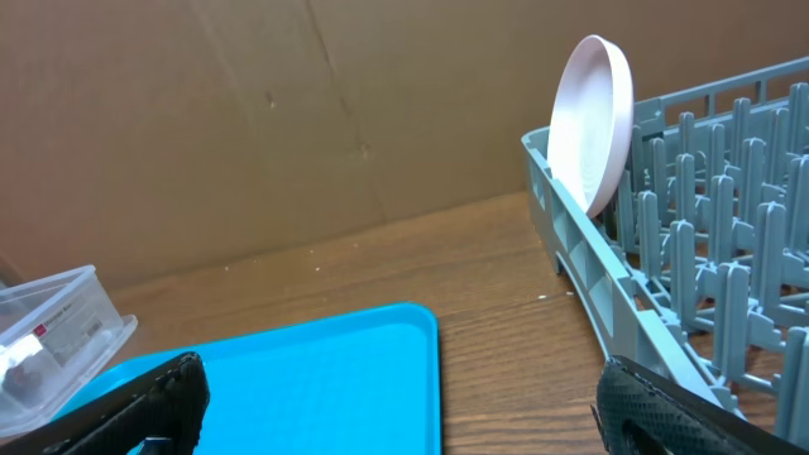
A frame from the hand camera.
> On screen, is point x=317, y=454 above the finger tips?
No.
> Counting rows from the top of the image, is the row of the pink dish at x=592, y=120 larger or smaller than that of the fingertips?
The row number is smaller for the pink dish at x=592, y=120.
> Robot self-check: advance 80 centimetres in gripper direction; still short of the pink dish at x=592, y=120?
No
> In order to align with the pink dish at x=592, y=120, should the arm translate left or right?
Pretty sure it's right.
